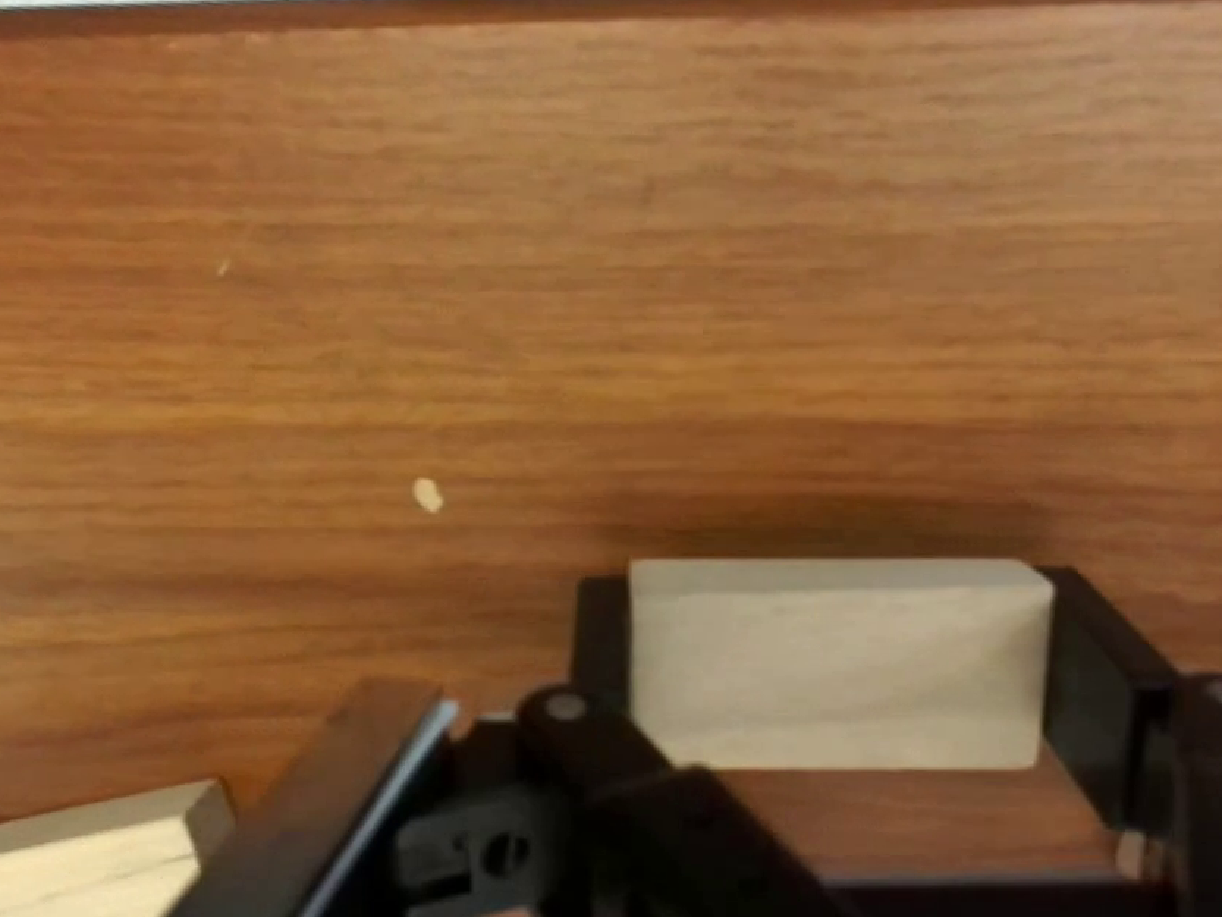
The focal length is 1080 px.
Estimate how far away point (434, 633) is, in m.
0.183
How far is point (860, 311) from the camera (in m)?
0.166
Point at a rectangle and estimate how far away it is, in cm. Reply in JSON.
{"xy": [841, 665], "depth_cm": 15.7}
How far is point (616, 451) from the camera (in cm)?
17.4
